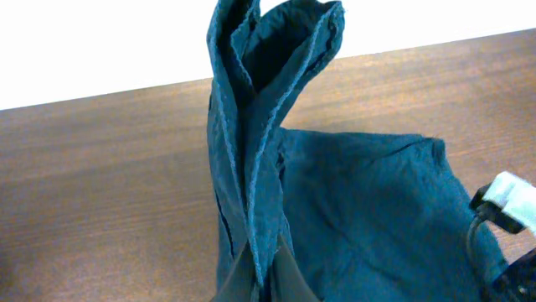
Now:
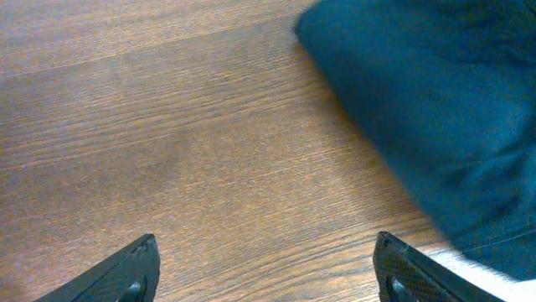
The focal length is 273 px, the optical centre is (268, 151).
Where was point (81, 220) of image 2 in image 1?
[130, 282]
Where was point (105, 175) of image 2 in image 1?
[152, 246]
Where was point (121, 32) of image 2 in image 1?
[173, 137]
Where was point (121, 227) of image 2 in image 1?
[160, 290]
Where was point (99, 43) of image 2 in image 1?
[156, 144]
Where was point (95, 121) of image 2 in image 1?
[148, 202]
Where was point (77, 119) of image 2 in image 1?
[135, 200]
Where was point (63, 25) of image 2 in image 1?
[132, 130]
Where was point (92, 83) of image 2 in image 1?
[149, 173]
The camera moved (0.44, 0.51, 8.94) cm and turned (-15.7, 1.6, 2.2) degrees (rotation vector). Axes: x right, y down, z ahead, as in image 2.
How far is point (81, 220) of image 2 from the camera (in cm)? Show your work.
Same point in image 1: (130, 282)
Lens distortion: small
Corrected for the turn = (130, 282) rotated by (15.7, -1.6, -2.2) degrees = (136, 205)
Parallax in x = 136 - 81 = 55 px
Pixels from centre = 136 - 268 = -132 px
Depth = (focal length * move right - pixels from centre * move ahead) / parallax = (273 * 0.44 - (-132) * 8.94) / 55 = (120.12 - (-1180.08)) / 55 = 1300.2 / 55 = 23.6 cm
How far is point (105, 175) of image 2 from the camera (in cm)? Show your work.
Same point in image 1: (152, 246)
Lens distortion: small
Corrected for the turn = (152, 246) rotated by (15.7, -1.6, -2.2) degrees = (152, 173)
Parallax in x = 152 - 105 = 47 px
Pixels from centre = 152 - 268 = -116 px
Depth = (focal length * move right - pixels from centre * move ahead) / parallax = (273 * 0.44 - (-116) * 8.94) / 47 = (120.12 - (-1037.04)) / 47 = 1157.16 / 47 = 24.6 cm
